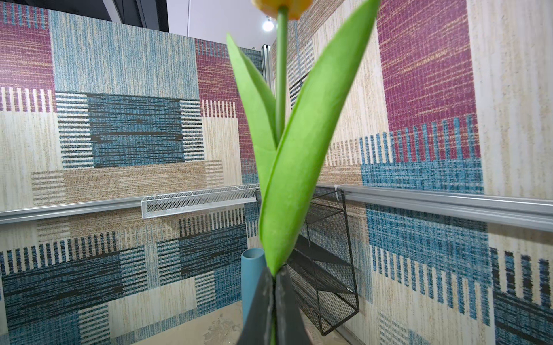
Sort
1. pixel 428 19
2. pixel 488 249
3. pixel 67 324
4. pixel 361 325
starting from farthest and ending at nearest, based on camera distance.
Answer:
pixel 67 324
pixel 361 325
pixel 428 19
pixel 488 249

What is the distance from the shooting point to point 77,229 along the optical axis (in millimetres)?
581

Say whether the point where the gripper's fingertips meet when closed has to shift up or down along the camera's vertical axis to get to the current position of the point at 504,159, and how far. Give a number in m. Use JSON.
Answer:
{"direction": "up", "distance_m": 0.064}

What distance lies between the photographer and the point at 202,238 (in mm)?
734

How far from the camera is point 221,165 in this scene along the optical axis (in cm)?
77.0

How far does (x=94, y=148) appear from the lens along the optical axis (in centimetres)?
59.8

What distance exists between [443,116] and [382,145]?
0.12 m

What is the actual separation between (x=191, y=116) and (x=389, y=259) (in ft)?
2.41

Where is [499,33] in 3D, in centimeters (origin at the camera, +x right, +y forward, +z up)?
(29.7, 25.6, 16.9)

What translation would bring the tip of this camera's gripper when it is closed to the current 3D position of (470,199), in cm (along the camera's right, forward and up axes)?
(27.2, 17.3, 1.3)

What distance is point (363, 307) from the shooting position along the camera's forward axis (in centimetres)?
51.6

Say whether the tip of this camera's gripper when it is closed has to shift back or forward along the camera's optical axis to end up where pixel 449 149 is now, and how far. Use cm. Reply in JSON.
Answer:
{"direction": "forward", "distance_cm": 22.6}

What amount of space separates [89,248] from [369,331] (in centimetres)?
83.1

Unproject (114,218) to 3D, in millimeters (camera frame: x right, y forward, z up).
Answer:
(-508, 620, -144)

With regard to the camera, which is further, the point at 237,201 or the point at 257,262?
the point at 237,201

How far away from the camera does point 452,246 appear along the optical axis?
1.100 ft

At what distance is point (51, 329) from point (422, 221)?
993 mm

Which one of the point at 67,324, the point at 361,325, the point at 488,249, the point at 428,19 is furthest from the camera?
the point at 67,324

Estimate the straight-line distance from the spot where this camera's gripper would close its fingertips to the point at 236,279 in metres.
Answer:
0.80

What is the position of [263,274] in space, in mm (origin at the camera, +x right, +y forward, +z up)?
(-4, 87, -44)

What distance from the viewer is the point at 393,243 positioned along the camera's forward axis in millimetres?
432

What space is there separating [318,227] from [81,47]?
0.90 m

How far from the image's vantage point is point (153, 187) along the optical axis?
66.7 cm

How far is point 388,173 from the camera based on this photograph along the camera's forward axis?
0.42 metres

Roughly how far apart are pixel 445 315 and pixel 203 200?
682mm

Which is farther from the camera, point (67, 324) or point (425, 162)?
point (67, 324)

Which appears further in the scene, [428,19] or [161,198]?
[161,198]
